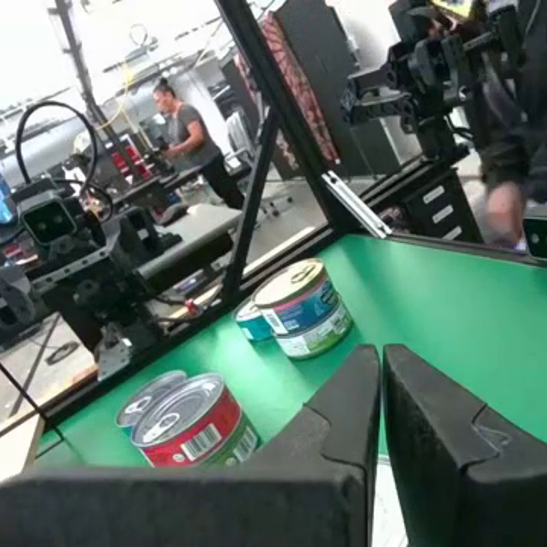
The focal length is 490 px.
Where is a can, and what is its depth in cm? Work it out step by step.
Pixel: (187, 423)
Edges: (145, 455), (230, 394)
Apparent size = √((230 − 145)² + (455 − 394)²) = 105 px
True size ≈ 7.5 cm
Distance from the camera = focal length × true size / apparent size = 490 × 7.5 / 105 = 35.0 cm
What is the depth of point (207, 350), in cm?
62.4
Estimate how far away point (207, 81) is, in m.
3.903
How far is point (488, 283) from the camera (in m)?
0.454
